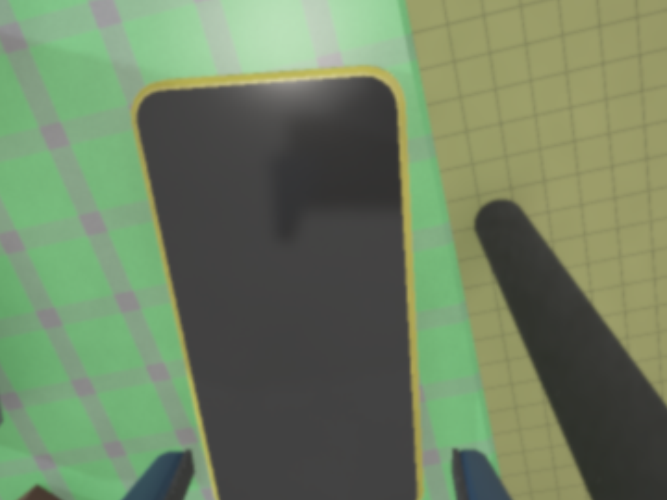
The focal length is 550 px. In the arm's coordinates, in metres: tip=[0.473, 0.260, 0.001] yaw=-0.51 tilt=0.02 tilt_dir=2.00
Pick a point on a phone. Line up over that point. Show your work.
Phone: pixel (291, 284)
Going straight down, the gripper lands at: (343, 310)
Error right in the image ≈ -0.014 m
Error up in the image ≈ 0.008 m
Image right, in the arm's axes = (cos(yaw), sin(yaw)) = (cos(-0.51), sin(-0.51)) = (0.873, -0.488)
Image up, in the arm's axes = (-sin(yaw), cos(yaw)) = (0.488, 0.873)
Move = error right × image right + error up × image up = -0.014 × (0.873, -0.488) + 0.008 × (0.488, 0.873) = (-0.008, 0.014) m
Target = tip + move = (0.473, 0.260) + (-0.008, 0.014) = (0.465, 0.274) m
Length of the move = √((-0.008)² + 0.014²) = 0.016 m
Lined up already (within 0.02 m)? 0.016 < 0.02, so yes
